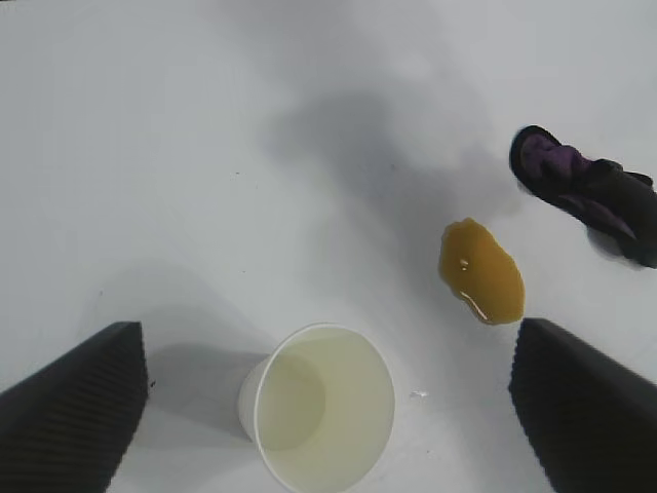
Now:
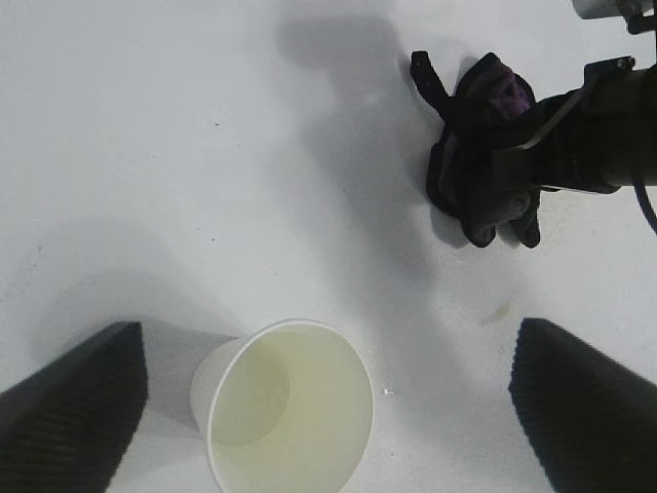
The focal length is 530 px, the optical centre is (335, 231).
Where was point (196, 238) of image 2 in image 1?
[229, 272]
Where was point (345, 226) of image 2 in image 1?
[358, 248]
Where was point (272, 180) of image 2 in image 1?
[289, 215]
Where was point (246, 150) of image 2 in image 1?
[264, 193]
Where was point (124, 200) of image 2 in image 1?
[166, 247]
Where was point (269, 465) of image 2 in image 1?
[313, 462]
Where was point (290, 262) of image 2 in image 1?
[313, 285]
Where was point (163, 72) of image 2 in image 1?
[188, 137]
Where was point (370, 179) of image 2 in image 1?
[376, 205]
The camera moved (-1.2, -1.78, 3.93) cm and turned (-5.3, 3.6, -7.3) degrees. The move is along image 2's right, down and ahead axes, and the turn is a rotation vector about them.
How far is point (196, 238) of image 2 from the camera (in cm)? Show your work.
Match in image 1: (229, 272)
Lens distortion: small
With the camera's turn undone = (229, 272) rotated by (5.3, -3.6, 7.3) degrees = (193, 207)
Disparity in y = 207 - 238 = -31 px
Pixels from centre = 207 - 231 = -24 px
Depth = (focal length * move down - pixels from centre * move ahead) / disparity = (530 * (-1.78) - (-24) * 3.93) / (-31) = (-943.4 - (-94.32)) / (-31) = -849.08 / (-31) = 27.4 cm
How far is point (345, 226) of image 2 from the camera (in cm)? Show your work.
Match in image 1: (358, 248)
Lens distortion: small
With the camera's turn undone = (358, 248) rotated by (5.3, -3.6, 7.3) degrees = (326, 200)
Disparity in y = 200 - 226 = -26 px
Pixels from centre = 200 - 231 = -31 px
Depth = (focal length * move down - pixels from centre * move ahead) / disparity = (530 * (-1.78) - (-31) * 3.93) / (-26) = (-943.4 - (-121.83)) / (-26) = -821.57 / (-26) = 31.6 cm
